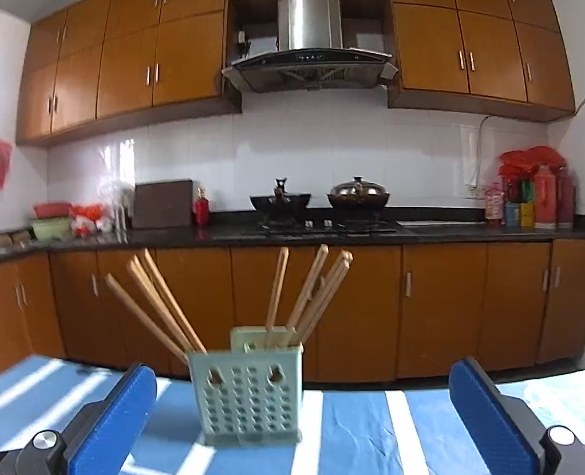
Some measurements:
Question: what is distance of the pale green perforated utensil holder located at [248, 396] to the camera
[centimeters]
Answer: Approximately 38.4 cm.

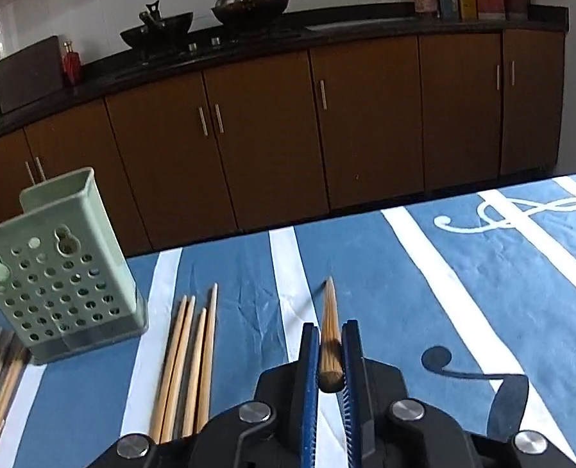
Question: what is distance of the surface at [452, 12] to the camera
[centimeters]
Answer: Approximately 156.1 cm.

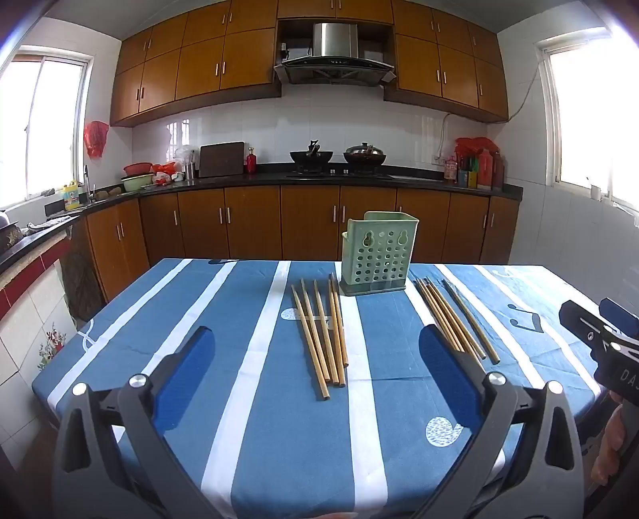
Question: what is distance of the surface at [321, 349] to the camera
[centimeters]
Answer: Approximately 31.1 cm.

